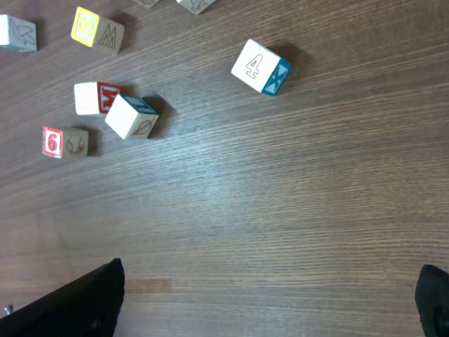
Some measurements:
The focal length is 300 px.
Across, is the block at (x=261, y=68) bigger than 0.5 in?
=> yes
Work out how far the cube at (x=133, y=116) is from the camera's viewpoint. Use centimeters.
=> 27.2
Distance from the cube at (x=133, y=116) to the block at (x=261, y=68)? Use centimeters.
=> 12.8
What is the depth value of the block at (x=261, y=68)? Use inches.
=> 9.0
